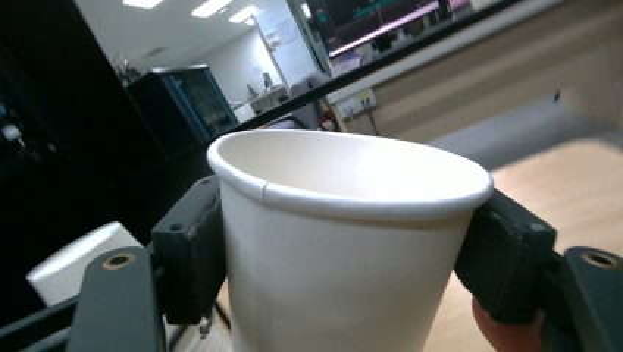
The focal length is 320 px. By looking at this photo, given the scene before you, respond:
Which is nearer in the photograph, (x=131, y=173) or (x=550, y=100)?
(x=131, y=173)

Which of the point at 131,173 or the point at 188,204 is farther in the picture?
the point at 131,173

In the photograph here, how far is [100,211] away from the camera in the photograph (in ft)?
4.34

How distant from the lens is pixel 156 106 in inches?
53.90

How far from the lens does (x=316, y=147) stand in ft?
0.40

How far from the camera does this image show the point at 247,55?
178.04 inches

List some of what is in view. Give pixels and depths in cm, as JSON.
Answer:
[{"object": "cup", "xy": [338, 242], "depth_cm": 5.8}]

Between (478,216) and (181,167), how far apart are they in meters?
1.40

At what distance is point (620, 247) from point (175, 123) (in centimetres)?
144.8

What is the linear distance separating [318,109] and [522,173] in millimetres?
3310

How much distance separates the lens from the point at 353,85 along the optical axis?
4.621 ft

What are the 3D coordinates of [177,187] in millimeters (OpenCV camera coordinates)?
(-563, 48, 1347)

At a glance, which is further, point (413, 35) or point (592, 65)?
point (413, 35)

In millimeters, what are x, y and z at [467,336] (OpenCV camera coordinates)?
(122, 125, 245)

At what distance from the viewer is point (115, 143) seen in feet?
4.26

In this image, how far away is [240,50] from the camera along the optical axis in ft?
14.73

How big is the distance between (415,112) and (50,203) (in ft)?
5.00

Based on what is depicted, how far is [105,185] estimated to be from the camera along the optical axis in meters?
1.34
